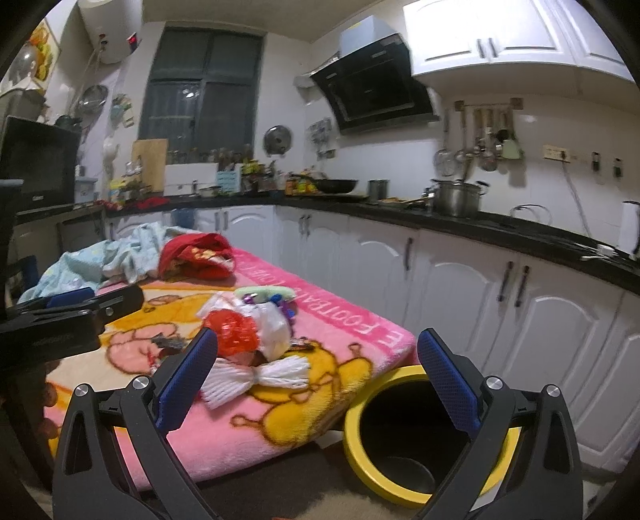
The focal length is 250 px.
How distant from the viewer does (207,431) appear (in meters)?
0.193

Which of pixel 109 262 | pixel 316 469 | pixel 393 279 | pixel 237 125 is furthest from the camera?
pixel 237 125

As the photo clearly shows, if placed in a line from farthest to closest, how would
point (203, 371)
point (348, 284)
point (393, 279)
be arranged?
point (348, 284) > point (393, 279) > point (203, 371)

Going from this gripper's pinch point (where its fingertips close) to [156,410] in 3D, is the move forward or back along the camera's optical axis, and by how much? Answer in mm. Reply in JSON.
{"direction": "back", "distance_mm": 69}

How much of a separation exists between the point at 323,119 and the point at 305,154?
428mm

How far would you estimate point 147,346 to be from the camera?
30.9cm

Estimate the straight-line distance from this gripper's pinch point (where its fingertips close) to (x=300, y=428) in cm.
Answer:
18.5

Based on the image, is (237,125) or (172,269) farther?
(237,125)

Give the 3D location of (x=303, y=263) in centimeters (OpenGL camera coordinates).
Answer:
(-9.0, -0.7, -157.2)

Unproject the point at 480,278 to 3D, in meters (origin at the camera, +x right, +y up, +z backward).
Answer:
(0.517, -0.051, -0.659)

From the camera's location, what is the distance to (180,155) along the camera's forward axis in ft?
5.927

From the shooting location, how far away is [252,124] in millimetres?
2067

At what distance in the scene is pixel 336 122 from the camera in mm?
1951

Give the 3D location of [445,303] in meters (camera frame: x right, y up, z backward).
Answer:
(0.451, -0.146, -0.782)

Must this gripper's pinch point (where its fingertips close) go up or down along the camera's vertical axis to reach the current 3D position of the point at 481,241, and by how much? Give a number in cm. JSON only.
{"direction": "up", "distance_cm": 10.4}

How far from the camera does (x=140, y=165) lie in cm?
133.4

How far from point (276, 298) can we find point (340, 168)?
1792 millimetres

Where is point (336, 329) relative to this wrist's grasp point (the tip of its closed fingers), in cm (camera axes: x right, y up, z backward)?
(3.2, -8.2, -29.4)

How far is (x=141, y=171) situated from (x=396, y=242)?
172.2 cm

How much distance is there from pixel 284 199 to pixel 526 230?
1.476m

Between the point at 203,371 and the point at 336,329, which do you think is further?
the point at 336,329

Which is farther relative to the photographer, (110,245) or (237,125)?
(237,125)

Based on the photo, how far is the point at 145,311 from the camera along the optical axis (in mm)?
409

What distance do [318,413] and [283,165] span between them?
2365 millimetres

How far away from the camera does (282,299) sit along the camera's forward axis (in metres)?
0.453

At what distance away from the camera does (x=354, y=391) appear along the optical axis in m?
0.297

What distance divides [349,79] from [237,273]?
1.527m
